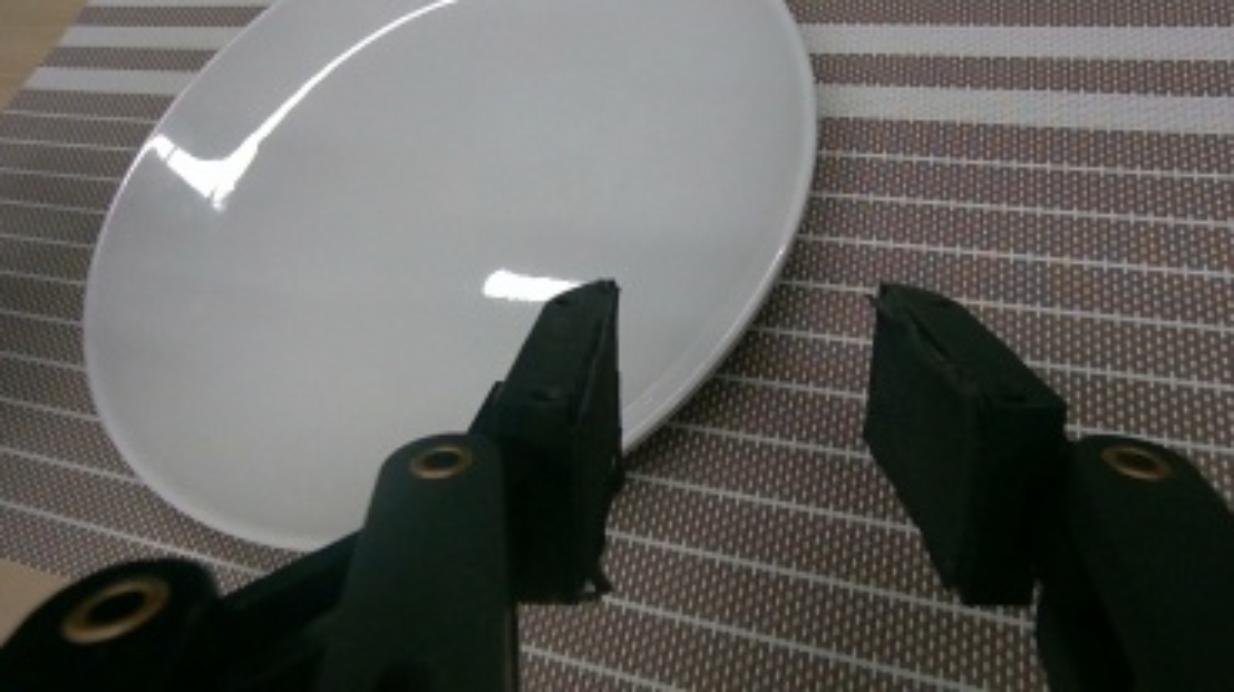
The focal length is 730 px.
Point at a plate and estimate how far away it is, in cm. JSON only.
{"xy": [499, 122], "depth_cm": 21.3}
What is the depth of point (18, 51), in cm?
29.5
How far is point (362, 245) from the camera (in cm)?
20.5
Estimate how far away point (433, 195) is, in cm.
20.7
